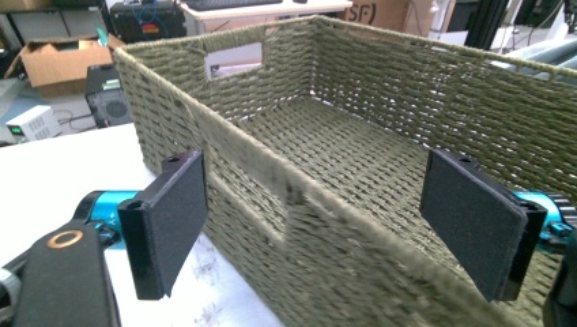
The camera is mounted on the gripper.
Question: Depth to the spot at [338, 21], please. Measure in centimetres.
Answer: 38.0 cm

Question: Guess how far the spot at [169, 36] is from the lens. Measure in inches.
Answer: 95.4 in

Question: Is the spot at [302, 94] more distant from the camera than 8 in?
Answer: yes

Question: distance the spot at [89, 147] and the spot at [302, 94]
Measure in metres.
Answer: 0.292 m

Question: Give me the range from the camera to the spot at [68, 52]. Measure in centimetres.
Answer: 184.1 cm

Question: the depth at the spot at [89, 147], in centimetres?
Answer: 36.8 cm

